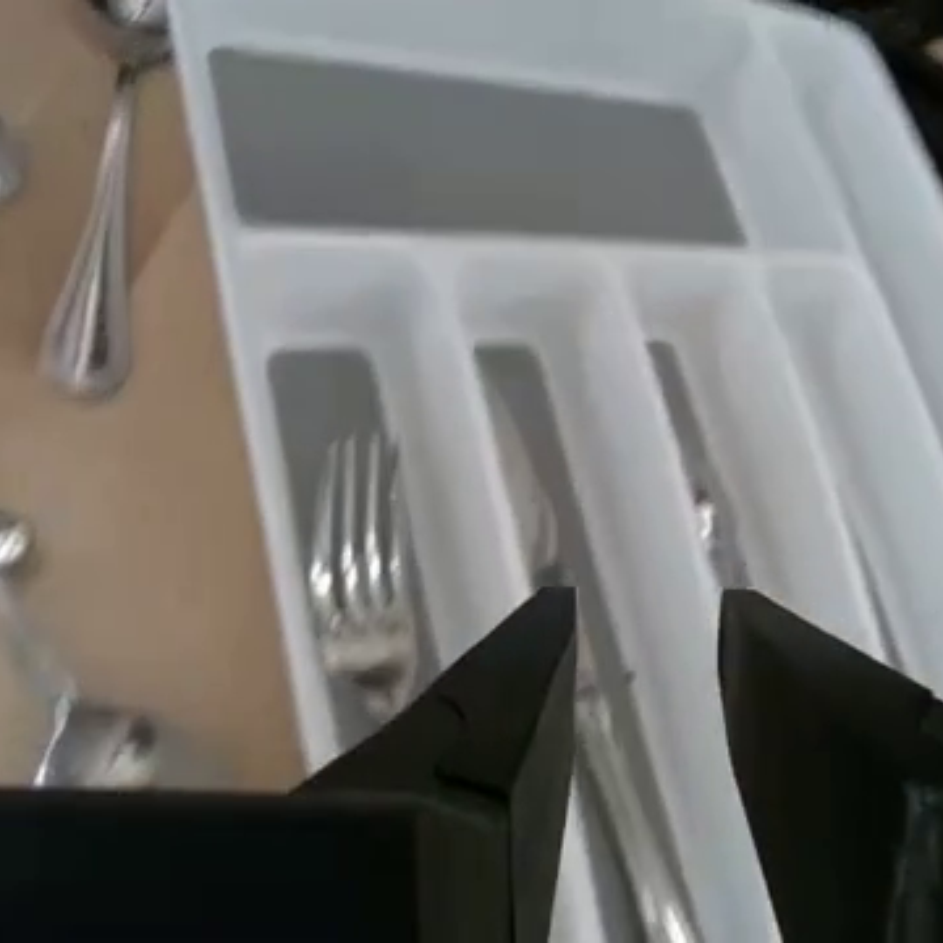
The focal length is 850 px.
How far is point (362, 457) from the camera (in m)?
0.251
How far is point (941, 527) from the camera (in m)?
0.310
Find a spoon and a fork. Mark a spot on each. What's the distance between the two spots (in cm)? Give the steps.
Spoon: pixel (85, 341), depth ≈ 23.3 cm
Fork: pixel (360, 546), depth ≈ 23.8 cm
Difference in the image plane ≈ 9.4 cm
Depth difference = 23.8 − 23.3 = 0.5 cm
Straight-line distance = √(difference in the image plane² + depth difference²) = √(9.4² + 0.5²) = 9.4 cm
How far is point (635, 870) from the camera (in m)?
0.231
